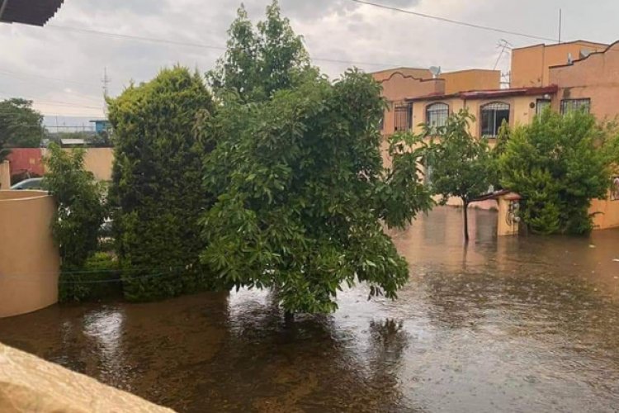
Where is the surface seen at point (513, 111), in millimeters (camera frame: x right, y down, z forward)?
(9020, -4209, 24719)

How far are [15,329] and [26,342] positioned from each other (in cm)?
77

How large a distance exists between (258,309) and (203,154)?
2969 millimetres

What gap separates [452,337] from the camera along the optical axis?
27.7ft

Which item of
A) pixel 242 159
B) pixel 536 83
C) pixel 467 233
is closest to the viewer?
pixel 242 159

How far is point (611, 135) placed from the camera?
18.9 metres

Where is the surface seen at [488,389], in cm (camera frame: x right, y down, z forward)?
(212, 217, 664)

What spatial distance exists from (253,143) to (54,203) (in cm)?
472

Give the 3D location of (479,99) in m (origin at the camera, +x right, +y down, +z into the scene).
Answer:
(7.75, -4.88, 25.58)

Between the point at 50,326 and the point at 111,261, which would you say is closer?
the point at 50,326

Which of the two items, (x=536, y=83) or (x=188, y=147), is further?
(x=536, y=83)

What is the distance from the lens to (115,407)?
1.62 m

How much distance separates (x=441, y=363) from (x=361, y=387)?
1.30 metres

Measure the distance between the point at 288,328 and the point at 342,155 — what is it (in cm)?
291

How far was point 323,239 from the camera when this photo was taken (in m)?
8.20

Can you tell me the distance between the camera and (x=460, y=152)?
1531 centimetres

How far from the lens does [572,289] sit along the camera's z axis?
1139cm

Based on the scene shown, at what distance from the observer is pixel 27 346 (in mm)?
8031

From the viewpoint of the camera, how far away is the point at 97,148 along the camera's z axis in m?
32.0

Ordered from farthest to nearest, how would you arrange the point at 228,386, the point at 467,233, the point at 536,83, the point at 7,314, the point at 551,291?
the point at 536,83
the point at 467,233
the point at 551,291
the point at 7,314
the point at 228,386

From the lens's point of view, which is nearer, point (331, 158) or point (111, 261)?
point (331, 158)

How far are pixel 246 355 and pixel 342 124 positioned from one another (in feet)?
11.5

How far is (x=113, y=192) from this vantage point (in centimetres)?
1034
